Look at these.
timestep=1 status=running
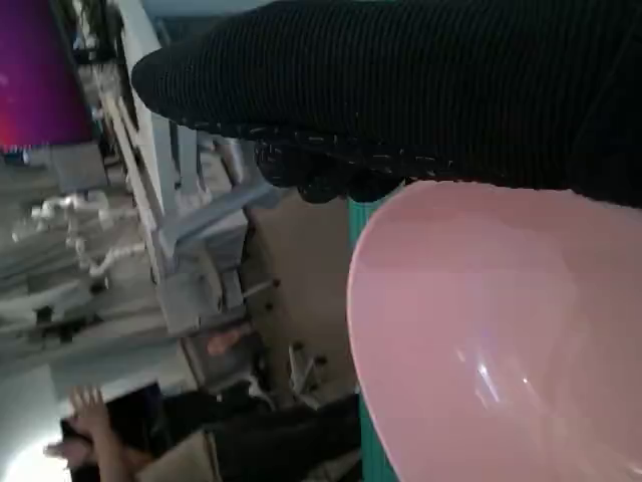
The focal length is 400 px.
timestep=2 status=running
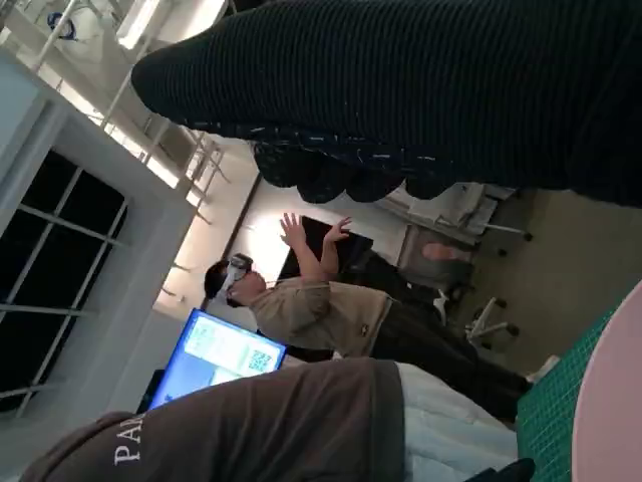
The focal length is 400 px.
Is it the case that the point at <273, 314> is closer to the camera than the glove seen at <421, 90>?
nope
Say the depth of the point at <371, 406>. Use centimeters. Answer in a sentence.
Looking through the camera, the point at <371, 406> is about 54.7 centimeters away.
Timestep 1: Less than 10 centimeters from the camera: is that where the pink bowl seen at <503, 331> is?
nope
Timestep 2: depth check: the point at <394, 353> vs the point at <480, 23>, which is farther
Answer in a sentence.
When the point at <394, 353> and the point at <480, 23> are compared by camera distance, the farther is the point at <394, 353>.
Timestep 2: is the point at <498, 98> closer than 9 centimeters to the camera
yep
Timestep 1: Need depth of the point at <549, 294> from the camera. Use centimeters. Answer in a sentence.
The estimated depth of the point at <549, 294> from the camera is 17.7 centimeters.
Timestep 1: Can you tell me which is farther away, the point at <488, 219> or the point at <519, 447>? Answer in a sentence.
Out of the point at <488, 219> and the point at <519, 447>, the one further from the camera is the point at <519, 447>.
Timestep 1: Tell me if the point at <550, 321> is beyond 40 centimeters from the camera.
nope
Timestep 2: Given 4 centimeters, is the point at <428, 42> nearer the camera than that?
nope
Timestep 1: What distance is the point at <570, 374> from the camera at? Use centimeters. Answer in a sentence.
Looking through the camera, the point at <570, 374> is about 18.1 centimeters away.
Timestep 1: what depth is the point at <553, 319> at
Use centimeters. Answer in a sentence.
The distance between the camera and the point at <553, 319> comes out to 18.1 centimeters.
